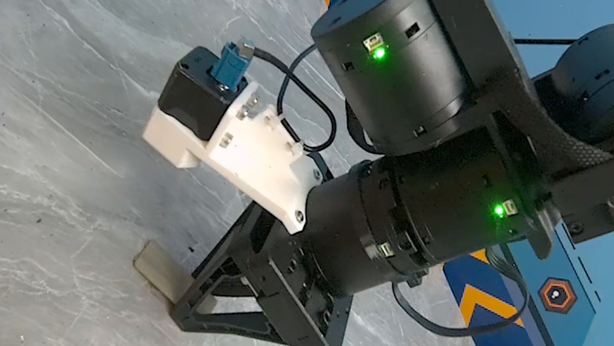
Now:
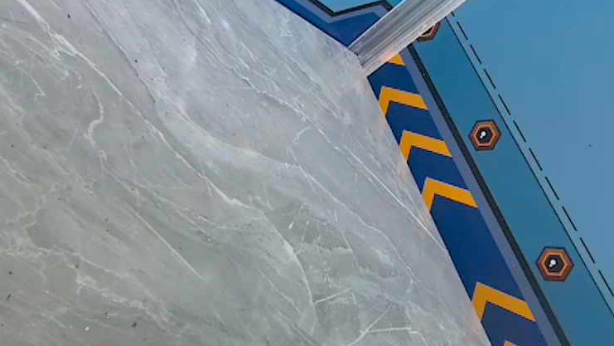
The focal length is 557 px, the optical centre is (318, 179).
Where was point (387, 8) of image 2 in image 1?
out of view
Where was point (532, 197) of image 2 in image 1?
hidden
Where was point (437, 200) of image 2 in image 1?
hidden
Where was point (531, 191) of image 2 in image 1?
hidden
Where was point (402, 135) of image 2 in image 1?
hidden
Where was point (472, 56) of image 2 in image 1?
out of view
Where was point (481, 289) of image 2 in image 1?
hidden
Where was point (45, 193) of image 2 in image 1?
out of view
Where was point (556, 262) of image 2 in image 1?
hidden
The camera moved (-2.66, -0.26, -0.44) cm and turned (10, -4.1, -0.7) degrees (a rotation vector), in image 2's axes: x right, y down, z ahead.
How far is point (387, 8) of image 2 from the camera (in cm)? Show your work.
Match in image 1: out of view, so can't triangulate
Depth by eye ≈ 88.5 cm
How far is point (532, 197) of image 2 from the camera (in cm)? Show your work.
Match in image 1: hidden, so can't triangulate
Depth by eye ≈ 77.8 cm
